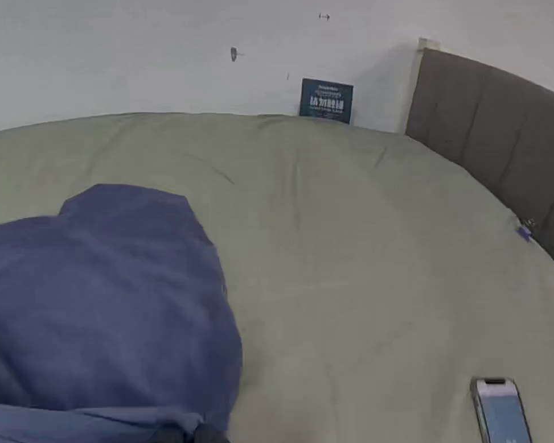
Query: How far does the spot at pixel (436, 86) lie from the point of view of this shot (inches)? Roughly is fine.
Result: Approx. 35 in
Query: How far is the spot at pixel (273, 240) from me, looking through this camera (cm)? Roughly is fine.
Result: Approx. 40 cm
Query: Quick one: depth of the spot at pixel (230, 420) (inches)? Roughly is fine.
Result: Approx. 8 in
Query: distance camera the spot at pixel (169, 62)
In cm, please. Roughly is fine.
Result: Approx. 90 cm
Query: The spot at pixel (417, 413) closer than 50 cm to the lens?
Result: Yes
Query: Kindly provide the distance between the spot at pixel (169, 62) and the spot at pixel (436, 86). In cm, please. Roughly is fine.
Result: Approx. 80 cm
